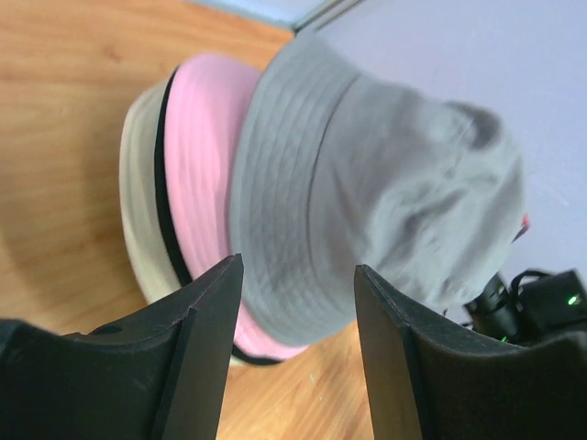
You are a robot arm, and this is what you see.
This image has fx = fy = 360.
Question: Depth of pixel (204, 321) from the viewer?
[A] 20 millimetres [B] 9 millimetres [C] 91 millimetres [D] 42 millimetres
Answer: C

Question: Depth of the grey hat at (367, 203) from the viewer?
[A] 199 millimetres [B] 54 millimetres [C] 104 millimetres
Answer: A

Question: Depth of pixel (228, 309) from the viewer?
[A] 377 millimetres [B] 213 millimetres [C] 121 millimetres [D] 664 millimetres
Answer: C

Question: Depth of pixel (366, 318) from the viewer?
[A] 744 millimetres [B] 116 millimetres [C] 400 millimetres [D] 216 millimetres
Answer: B

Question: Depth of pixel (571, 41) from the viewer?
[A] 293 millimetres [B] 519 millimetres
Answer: B

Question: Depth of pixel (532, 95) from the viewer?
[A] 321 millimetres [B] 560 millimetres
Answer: B

